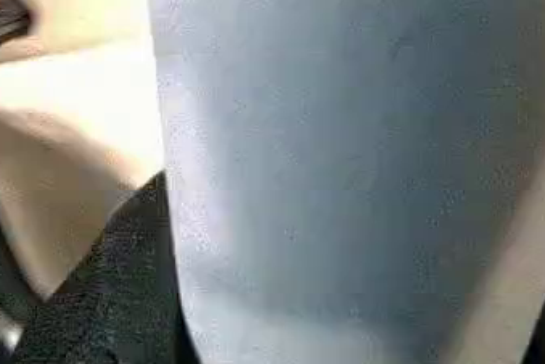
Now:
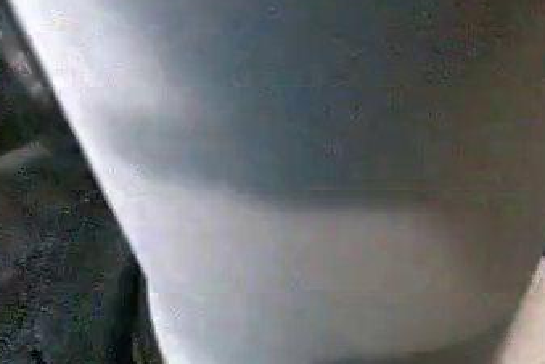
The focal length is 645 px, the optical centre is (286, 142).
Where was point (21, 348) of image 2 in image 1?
on the gripper
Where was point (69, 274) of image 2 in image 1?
on the gripper
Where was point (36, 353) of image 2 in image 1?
on the gripper
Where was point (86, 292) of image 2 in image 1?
on the gripper
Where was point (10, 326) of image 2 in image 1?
on the gripper
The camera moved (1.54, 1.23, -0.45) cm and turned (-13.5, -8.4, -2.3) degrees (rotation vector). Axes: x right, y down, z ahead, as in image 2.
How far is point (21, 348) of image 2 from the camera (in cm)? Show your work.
In image 1: it moves with the camera, so can't triangulate
Depth ≈ 6.7 cm
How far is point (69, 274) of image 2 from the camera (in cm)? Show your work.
In image 1: it moves with the camera, so can't triangulate
Depth ≈ 7.7 cm
